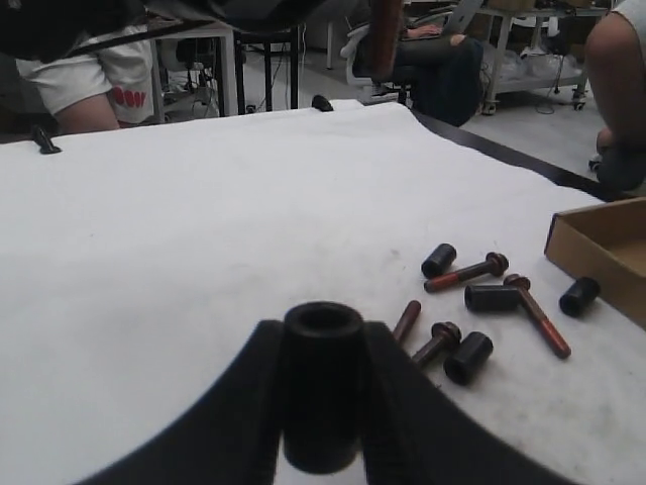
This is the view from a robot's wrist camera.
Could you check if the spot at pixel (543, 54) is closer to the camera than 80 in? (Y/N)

N

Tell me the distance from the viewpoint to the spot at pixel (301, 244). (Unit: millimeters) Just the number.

443

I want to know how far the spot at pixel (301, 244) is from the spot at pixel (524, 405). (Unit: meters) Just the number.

0.222

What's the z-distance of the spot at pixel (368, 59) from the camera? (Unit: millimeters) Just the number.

142

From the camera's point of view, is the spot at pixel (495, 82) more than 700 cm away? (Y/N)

N

